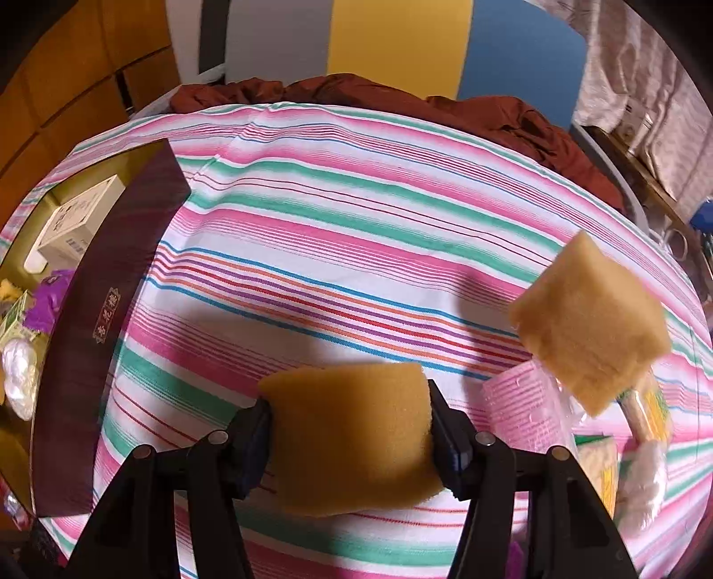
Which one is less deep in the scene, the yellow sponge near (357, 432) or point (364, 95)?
The yellow sponge near (357, 432)
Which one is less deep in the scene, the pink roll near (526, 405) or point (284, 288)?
The pink roll near (526, 405)
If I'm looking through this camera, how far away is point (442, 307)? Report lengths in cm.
15.0 centimeters
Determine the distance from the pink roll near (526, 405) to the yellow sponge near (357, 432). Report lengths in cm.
7.8 centimeters
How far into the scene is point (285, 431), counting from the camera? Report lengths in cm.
9.2 centimeters
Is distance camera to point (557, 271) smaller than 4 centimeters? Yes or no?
No
